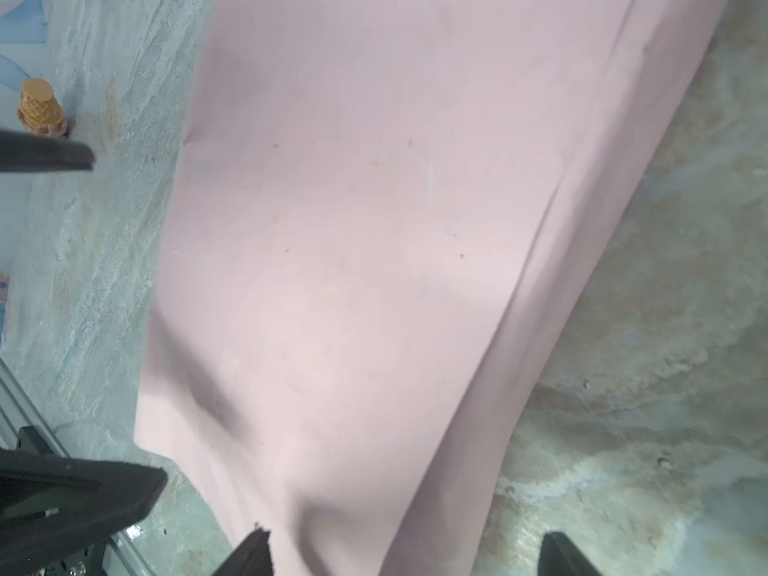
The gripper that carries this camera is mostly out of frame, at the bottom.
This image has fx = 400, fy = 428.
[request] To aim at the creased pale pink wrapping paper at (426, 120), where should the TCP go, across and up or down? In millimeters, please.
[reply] 2 right; 86 up
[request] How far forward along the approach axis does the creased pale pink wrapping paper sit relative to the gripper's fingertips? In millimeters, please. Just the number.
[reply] 40
